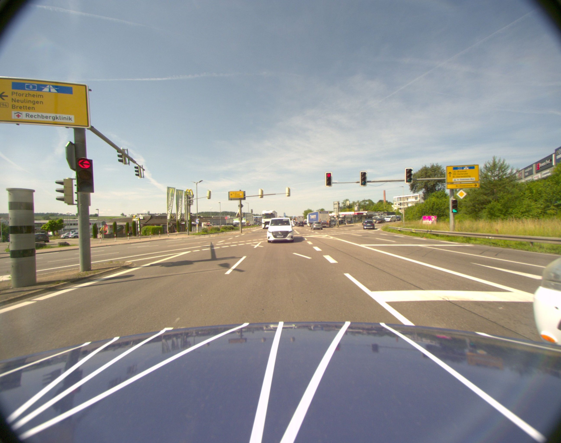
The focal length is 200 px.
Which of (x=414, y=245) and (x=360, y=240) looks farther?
(x=360, y=240)

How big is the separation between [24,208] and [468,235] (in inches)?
866

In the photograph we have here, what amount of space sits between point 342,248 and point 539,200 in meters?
29.1

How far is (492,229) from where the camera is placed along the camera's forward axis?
15085mm

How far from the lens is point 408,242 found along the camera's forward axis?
48.9 ft

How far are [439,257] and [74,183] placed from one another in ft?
45.9

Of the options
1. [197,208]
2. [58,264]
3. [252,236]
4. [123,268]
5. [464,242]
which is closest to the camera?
[123,268]

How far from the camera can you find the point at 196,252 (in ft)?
38.8

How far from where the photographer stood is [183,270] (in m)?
7.33

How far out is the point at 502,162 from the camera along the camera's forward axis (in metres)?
25.7

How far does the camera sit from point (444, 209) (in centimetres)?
3293

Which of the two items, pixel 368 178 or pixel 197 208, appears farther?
pixel 197 208

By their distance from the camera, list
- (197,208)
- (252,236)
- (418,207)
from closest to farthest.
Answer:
(252,236) → (197,208) → (418,207)

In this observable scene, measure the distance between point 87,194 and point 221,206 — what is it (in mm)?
52511

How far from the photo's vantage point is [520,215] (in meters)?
22.6

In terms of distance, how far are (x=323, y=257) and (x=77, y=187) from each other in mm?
9076

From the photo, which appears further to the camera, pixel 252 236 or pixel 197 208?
pixel 197 208

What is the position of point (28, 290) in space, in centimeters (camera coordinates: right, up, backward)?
(-650, -172, -505)

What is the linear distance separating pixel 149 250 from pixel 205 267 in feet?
32.4

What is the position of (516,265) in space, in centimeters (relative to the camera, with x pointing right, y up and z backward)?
(887, -156, -743)

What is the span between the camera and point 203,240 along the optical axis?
20.9 m

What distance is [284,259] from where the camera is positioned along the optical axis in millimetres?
8697

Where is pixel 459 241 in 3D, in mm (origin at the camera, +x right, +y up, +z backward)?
(13487, -1316, -14932)
